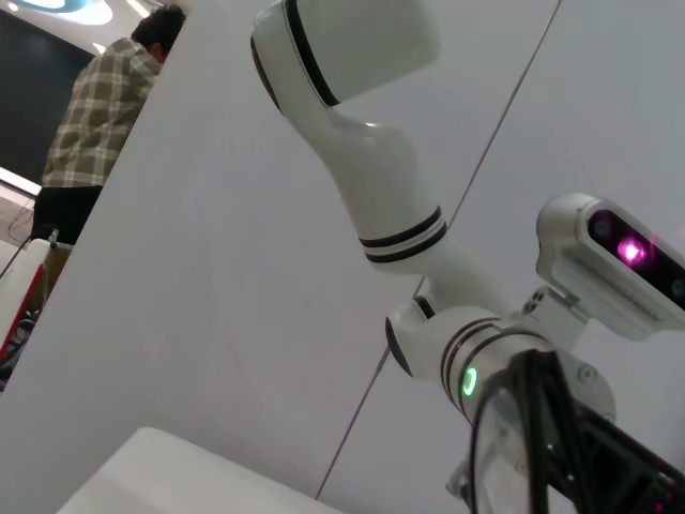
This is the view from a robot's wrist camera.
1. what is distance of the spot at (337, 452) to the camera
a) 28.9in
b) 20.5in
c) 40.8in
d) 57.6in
a
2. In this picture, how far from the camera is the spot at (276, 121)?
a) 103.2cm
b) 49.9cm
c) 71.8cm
c
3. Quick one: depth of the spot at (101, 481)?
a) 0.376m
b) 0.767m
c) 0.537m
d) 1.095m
c
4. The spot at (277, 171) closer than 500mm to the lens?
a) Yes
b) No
b
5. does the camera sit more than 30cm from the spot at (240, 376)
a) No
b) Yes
b
